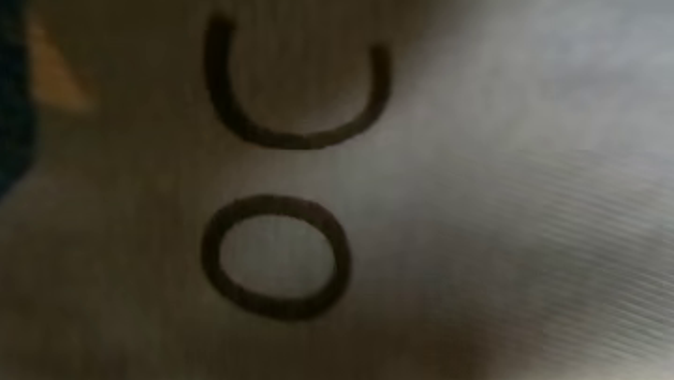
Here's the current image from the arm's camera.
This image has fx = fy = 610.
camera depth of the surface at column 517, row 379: 87 millimetres
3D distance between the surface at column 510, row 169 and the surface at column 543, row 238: 11 millimetres
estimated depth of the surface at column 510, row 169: 75 millimetres
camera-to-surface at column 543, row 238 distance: 78 millimetres
